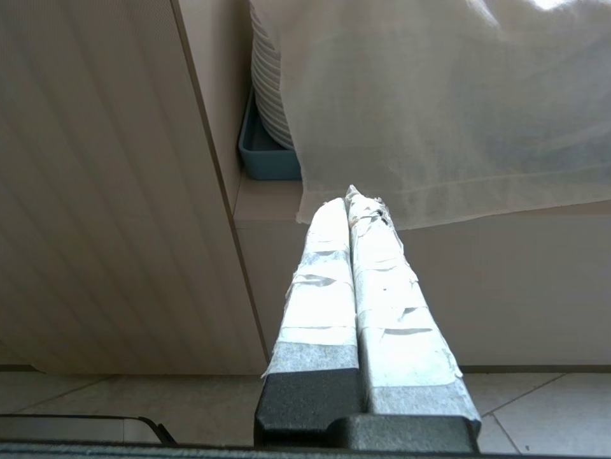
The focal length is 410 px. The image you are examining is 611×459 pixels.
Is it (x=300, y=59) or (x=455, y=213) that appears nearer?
(x=300, y=59)

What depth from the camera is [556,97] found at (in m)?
0.38

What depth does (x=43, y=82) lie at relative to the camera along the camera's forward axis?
31.3 centimetres

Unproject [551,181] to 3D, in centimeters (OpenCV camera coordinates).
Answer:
(26.5, -5.2, 43.1)

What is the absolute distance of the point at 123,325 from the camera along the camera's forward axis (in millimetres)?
587

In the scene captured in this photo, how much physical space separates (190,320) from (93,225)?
0.20m

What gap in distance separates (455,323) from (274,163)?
34.9 centimetres

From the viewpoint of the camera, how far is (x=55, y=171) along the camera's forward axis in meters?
0.38

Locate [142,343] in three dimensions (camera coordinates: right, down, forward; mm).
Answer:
(-249, 174, 625)

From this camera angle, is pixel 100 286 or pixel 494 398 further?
pixel 494 398

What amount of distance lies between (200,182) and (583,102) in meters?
0.38

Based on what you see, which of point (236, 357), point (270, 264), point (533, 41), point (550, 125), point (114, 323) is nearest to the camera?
point (533, 41)

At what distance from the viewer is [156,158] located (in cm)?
36.4

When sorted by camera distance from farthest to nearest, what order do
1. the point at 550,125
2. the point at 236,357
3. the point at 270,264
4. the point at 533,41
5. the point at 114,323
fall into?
the point at 236,357
the point at 114,323
the point at 270,264
the point at 550,125
the point at 533,41

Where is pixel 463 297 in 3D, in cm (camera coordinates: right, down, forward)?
(20.9, 9.0, 53.3)

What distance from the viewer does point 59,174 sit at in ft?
1.25

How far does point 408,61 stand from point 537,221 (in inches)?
8.64

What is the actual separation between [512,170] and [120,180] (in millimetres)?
397

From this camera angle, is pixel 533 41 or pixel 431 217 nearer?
pixel 533 41

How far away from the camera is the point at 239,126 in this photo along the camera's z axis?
18.36 inches

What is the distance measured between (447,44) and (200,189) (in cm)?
25.9

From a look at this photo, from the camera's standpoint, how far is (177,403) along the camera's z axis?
0.72 m

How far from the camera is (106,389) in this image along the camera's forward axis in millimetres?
742
